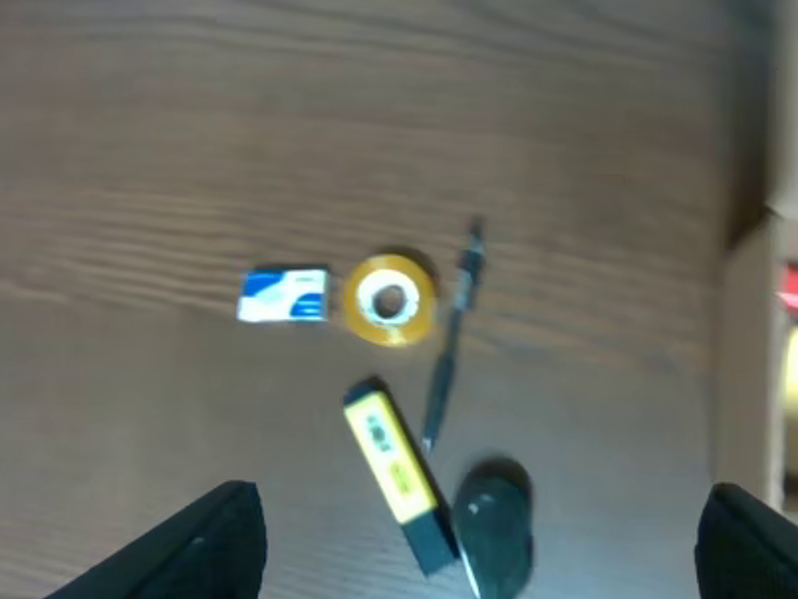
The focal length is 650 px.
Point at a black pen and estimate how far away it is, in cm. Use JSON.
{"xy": [473, 256], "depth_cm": 40.4}
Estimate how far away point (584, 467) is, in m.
0.380
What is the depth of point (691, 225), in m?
0.398
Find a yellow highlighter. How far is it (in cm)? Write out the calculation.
Pixel: (415, 504)
Opposite edges: (356, 385), (446, 564)
Size in pixels = sqrt((446 - 356)^2 + (564 - 385)^2) = 200 px
Actual size ≈ 11.6 cm
Depth = focal length * actual size / size in pixels = 650 * 11.6 / 200 = 37.7 cm
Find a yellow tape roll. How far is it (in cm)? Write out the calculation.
Pixel: (388, 292)
Opposite edges: (389, 254), (389, 346)
Size in pixels = 346 - 254 = 92 px
Actual size ≈ 5.6 cm
Depth = focal length * actual size / size in pixels = 650 * 5.6 / 92 = 39.6 cm
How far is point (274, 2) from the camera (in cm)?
45.9
